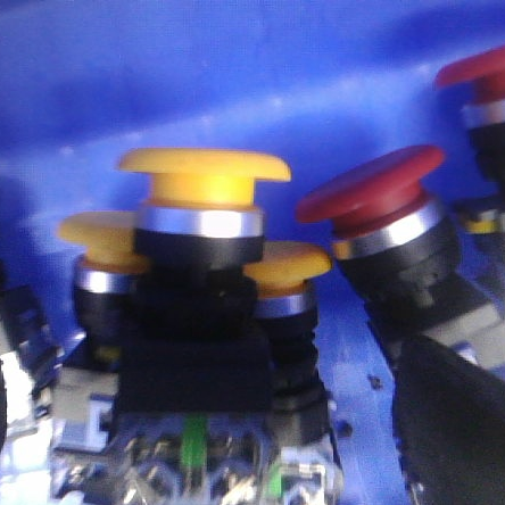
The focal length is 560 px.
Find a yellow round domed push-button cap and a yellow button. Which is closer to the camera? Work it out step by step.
Yellow round domed push-button cap: at (190, 176), depth ≈ 11.2 cm
Yellow button: at (105, 232), depth ≈ 13.7 cm
Compare the depths: 11.2 < 13.7
Closer to the camera: yellow round domed push-button cap
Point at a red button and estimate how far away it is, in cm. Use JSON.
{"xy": [367, 198], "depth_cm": 12.8}
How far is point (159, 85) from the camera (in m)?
0.170
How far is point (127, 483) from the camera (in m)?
0.119
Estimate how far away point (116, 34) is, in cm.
17.0
